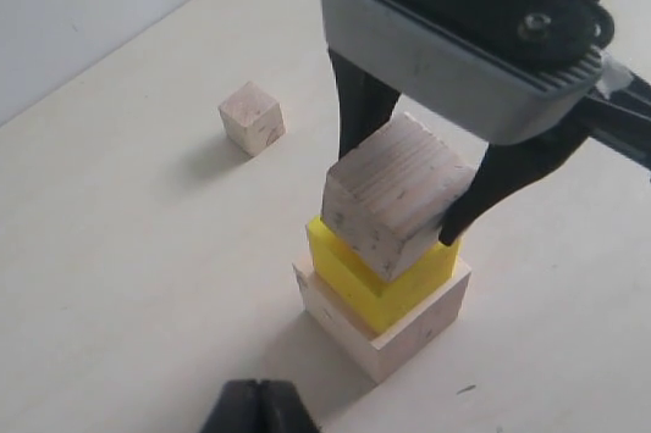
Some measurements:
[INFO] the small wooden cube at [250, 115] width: 5 cm
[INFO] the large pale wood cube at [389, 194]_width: 6 cm
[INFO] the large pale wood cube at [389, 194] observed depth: 27 cm
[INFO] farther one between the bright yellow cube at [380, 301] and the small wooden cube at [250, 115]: the small wooden cube
